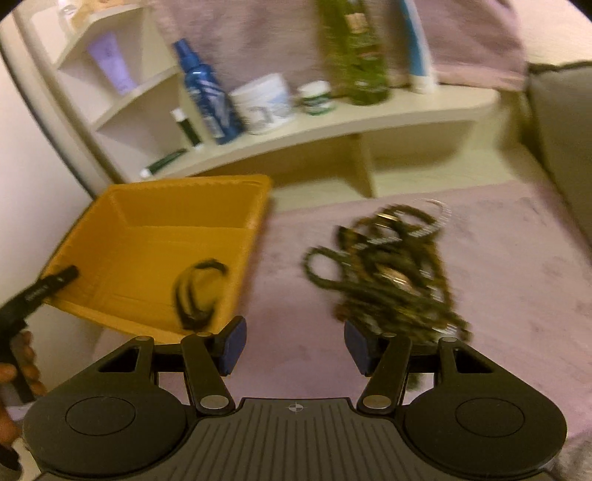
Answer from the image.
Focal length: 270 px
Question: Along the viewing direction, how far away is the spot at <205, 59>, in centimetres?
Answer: 27.5 cm.

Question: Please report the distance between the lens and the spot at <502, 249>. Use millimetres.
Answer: 192 mm.

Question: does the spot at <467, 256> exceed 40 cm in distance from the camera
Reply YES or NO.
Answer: NO.

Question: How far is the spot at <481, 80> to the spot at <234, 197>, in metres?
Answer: 0.332 m.

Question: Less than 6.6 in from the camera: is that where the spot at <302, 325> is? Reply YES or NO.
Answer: NO.

